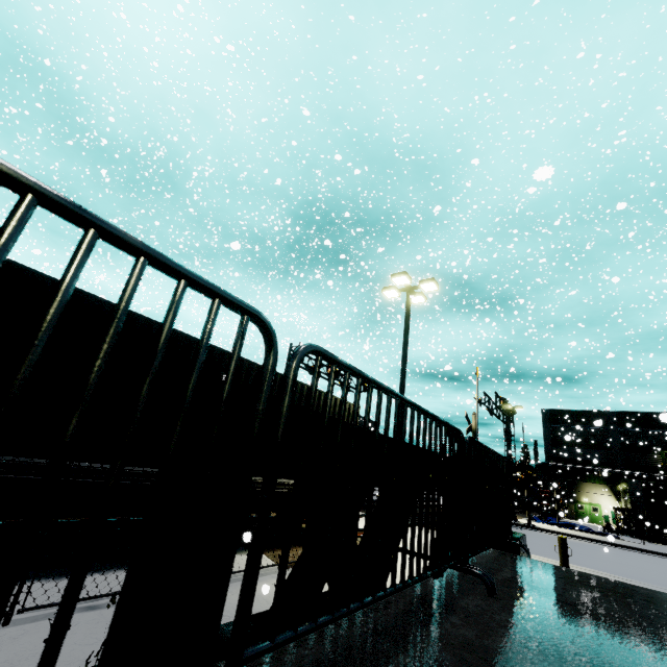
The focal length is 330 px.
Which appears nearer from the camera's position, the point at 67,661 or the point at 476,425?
the point at 67,661

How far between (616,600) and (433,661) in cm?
221

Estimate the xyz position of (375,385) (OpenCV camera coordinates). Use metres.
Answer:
(0.18, 0.22, 1.44)

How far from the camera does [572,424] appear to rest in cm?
4966

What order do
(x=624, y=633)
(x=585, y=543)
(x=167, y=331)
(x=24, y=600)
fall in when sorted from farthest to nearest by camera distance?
(x=585, y=543)
(x=24, y=600)
(x=624, y=633)
(x=167, y=331)

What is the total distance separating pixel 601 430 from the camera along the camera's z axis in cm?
4759

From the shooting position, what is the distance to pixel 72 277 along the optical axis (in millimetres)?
588

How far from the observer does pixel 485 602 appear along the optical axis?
1947 mm

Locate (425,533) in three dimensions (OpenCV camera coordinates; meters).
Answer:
(0.49, 1.06, 1.77)

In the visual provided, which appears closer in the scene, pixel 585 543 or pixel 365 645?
pixel 365 645

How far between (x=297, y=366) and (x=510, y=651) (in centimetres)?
154

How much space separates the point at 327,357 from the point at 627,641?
220 centimetres

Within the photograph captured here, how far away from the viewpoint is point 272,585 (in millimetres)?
6113

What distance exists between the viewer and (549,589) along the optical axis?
8.07 ft

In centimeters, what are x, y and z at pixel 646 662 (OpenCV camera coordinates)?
(141, 148, 150)

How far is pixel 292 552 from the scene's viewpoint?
7.98 m

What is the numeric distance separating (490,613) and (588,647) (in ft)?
1.38

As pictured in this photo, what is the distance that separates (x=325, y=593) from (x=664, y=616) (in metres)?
3.31

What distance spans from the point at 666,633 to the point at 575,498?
192 feet

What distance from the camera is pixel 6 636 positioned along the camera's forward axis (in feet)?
11.7

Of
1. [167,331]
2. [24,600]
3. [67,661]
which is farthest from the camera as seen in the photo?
[24,600]

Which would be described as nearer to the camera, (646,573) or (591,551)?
(646,573)

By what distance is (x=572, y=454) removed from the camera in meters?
48.3
